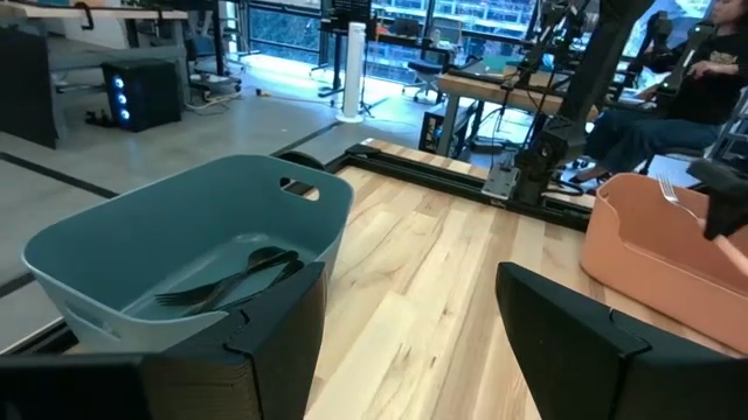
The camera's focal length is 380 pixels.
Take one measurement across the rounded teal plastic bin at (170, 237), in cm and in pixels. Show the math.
Real span ≈ 28.2 cm
Opposite edges: (59, 309), (341, 180)
Apparent span = √((341 - 59)² + (309 - 180)²) = 310 px
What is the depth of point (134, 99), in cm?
274.9
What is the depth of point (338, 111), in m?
3.916
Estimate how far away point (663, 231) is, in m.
0.581
